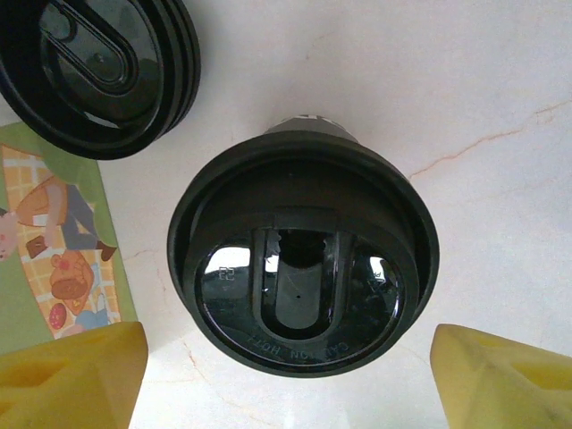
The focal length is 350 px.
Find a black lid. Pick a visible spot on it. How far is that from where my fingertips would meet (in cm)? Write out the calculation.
Where the fingertips would meet: at (289, 340), depth ≈ 9.4 cm
Black lid: at (302, 245), depth ≈ 9.3 cm
Forward = object depth − fingertip depth = 9.3 − 9.4 = -0.1 cm
Right of the fingertips ≈ 0.3 cm
Down from the fingertips ≈ -2.5 cm
Distance = √(forward² + right² + down²) = √((-0.1)² + 0.3² + (-2.5)²) = 2.5 cm
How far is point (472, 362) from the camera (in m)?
0.075
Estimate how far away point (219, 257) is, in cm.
9.7
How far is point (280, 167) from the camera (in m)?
0.096
